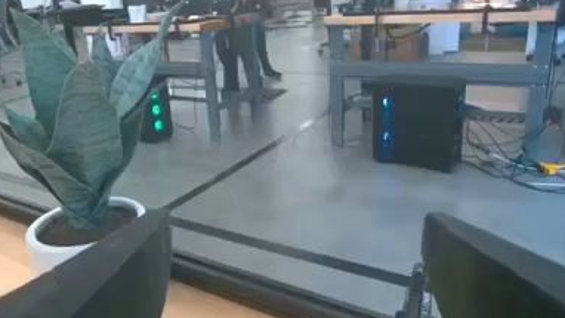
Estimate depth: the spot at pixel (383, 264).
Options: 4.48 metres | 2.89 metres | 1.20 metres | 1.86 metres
1.86 metres
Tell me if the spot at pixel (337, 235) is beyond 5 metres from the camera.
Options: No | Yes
No
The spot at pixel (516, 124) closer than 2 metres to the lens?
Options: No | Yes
No
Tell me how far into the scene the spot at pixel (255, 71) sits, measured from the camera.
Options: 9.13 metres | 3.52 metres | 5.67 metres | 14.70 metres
3.52 metres
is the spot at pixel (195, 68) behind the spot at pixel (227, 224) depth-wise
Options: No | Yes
Yes
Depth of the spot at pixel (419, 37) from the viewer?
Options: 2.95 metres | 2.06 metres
2.95 metres
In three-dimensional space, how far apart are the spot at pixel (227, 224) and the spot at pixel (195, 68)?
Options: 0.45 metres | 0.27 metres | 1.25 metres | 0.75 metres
1.25 metres
